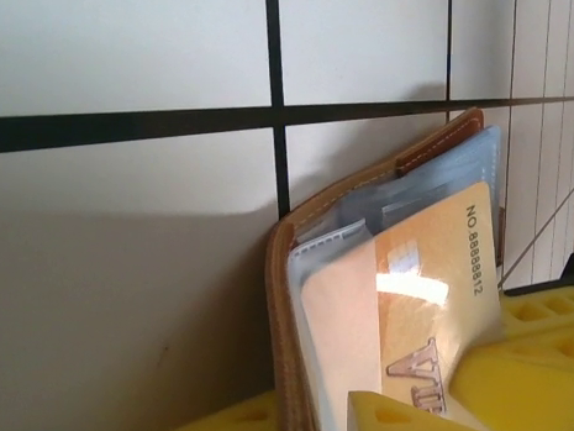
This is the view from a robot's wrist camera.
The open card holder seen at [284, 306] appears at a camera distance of eighty-five millimetres.
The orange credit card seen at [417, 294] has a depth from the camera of one hundred twelve millimetres.
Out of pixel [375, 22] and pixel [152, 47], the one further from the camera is pixel [375, 22].
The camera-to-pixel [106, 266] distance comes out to sixty-nine millimetres.
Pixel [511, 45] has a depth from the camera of two hundred forty-four millimetres.
